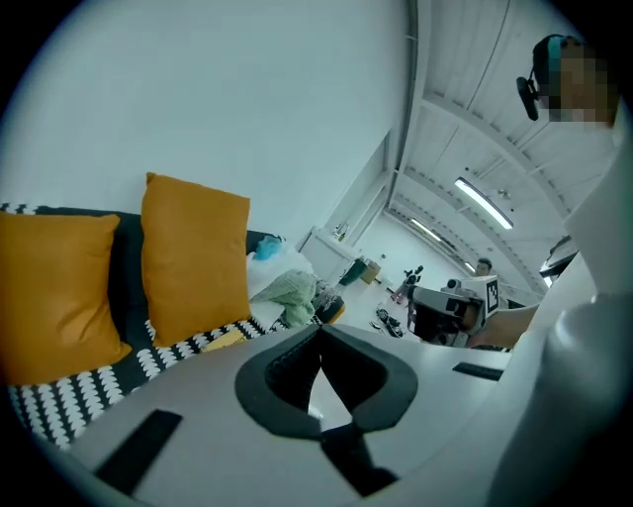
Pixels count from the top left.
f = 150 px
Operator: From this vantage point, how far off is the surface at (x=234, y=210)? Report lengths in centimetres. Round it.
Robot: 49
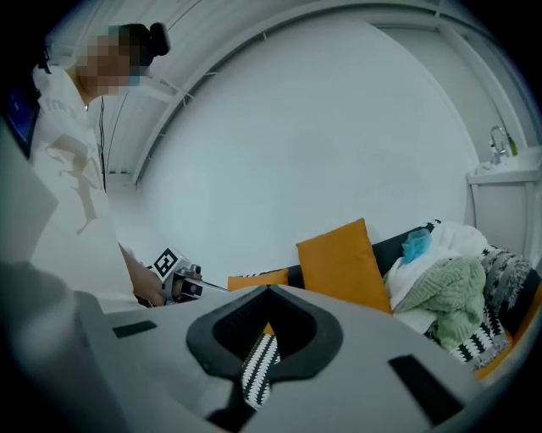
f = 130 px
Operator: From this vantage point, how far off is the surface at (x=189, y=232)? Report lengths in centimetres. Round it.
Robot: 110
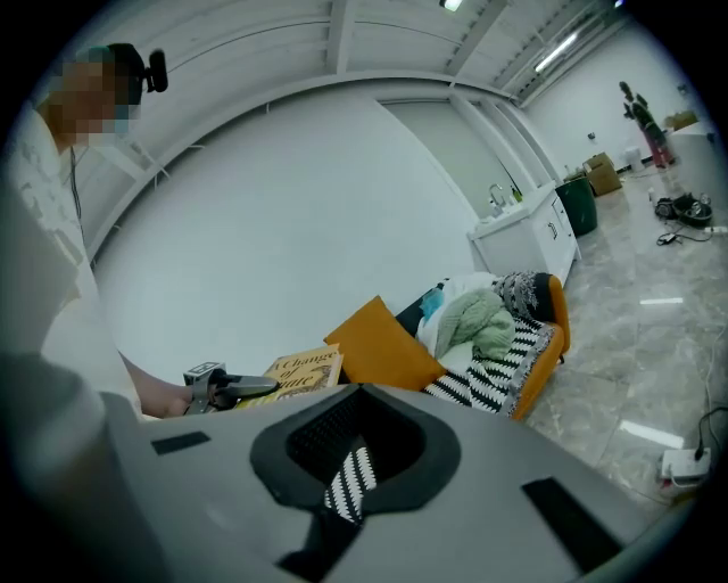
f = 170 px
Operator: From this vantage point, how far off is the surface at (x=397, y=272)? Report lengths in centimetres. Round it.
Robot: 101
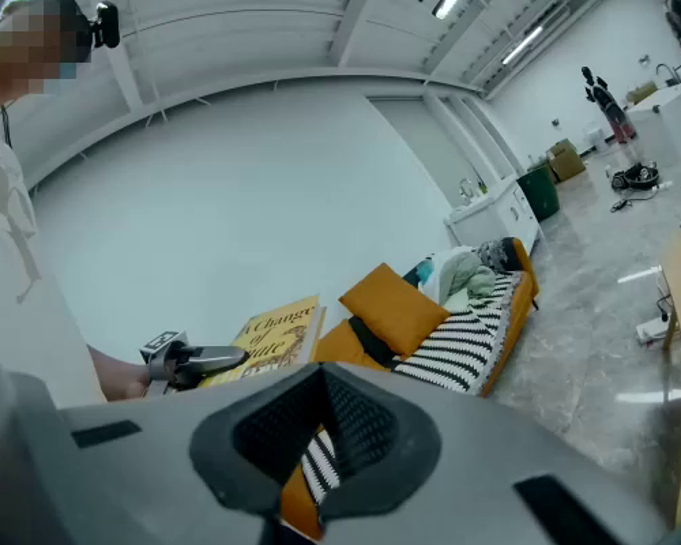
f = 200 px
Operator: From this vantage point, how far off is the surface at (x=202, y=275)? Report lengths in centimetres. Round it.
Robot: 96
